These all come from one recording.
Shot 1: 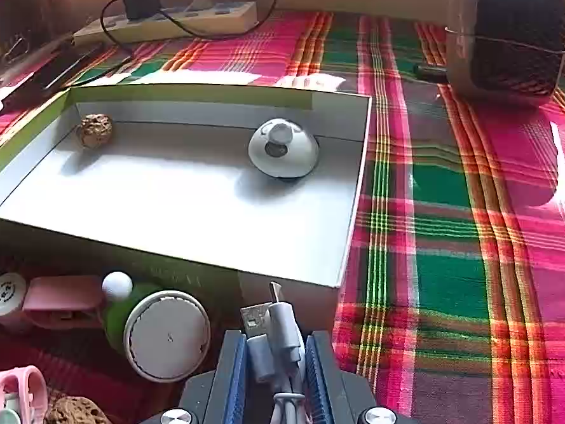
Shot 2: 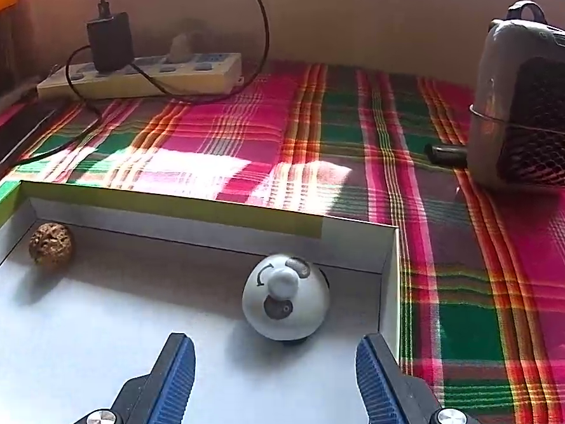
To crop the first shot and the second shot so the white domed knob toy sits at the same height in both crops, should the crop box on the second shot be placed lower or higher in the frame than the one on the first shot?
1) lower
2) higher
1
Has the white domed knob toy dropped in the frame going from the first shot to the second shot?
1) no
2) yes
2
